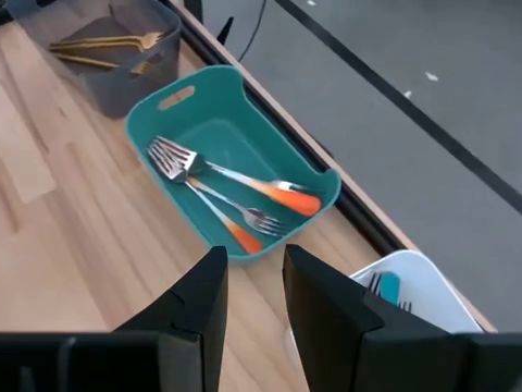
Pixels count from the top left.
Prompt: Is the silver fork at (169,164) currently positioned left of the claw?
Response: yes

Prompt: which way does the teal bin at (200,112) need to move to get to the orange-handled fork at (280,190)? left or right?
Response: right

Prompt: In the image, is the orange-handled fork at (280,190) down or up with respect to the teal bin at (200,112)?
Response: down

